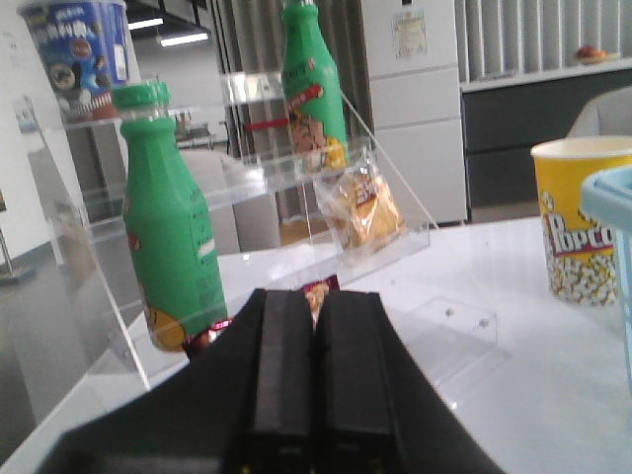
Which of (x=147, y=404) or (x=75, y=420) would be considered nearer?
(x=147, y=404)

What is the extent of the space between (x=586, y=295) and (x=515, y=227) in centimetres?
31.6

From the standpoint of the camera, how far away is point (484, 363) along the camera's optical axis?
1.605ft

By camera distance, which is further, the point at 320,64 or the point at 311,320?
the point at 320,64

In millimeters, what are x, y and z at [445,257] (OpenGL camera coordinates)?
(209, -68, -787)

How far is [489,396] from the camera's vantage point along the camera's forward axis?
1.440ft

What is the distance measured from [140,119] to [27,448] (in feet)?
1.119

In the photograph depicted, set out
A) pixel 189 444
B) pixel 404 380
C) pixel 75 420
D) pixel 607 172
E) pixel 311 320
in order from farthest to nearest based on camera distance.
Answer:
pixel 75 420
pixel 607 172
pixel 311 320
pixel 404 380
pixel 189 444

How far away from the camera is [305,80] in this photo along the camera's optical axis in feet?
1.738

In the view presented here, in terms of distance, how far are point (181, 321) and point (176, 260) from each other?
48mm

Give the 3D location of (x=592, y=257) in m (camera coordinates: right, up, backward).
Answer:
(0.309, -0.047, -0.548)

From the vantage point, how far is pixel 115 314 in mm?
366

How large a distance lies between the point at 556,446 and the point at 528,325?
19.4cm

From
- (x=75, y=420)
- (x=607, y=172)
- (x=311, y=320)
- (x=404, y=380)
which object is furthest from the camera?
(x=75, y=420)

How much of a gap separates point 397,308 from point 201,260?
0.330 m

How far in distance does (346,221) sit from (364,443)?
44.6 cm

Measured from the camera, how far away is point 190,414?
0.225ft

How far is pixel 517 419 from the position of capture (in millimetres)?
405

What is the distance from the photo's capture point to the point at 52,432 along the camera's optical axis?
48.2cm

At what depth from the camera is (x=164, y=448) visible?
60 millimetres

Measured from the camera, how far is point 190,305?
1.260 feet

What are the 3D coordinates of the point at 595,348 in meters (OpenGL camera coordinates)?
(0.278, -0.133, -0.487)
